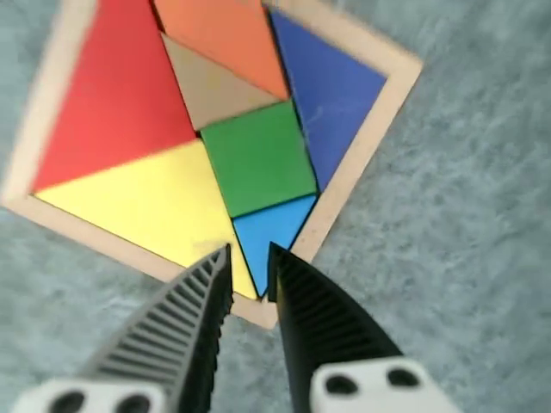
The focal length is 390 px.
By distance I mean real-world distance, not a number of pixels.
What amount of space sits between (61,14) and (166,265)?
9.8 cm

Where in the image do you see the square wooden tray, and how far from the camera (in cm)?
(397,69), 13.6 cm

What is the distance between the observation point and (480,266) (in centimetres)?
16.8

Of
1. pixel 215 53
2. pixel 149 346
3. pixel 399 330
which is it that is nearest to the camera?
pixel 149 346

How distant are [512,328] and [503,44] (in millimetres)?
122

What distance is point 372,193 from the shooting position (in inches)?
6.21

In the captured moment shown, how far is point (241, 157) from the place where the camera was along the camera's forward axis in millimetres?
145

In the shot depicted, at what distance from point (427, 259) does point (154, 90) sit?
0.128 meters

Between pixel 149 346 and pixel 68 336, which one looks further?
pixel 68 336

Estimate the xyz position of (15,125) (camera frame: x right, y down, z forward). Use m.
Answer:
(-0.097, -0.030, 0.152)

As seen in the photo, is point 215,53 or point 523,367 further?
point 523,367

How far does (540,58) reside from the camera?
14.1cm

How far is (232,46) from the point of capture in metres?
0.134

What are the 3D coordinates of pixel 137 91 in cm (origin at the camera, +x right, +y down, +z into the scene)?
(-4.6, -3.9, 13.9)

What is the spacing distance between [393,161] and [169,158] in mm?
86

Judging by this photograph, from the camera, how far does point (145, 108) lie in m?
0.141

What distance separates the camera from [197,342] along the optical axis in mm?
86

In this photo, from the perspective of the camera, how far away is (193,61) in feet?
0.447
